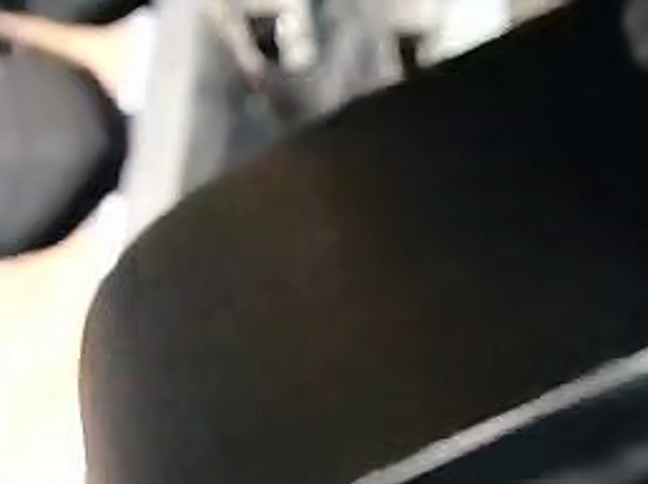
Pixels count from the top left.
Relative to the camera, point (548,109) sits at a depth of 0.09 m.
Along the camera's viewing axis, point (619,229) is 0.09 m out.
Measured in 3D, the distance from point (556,191) to point (445,121) is 0.02 m.
From the look of it, point (445,121) is 0.10 m from the camera.
The straight-line distance between point (619,229) and point (548,109) is 0.02 m.
Point (315,161) lies at roughly 0.10 m from the camera.
The depth of point (556,191) is 0.09 m.
Measured from the camera, point (249,216) is 0.11 m away.
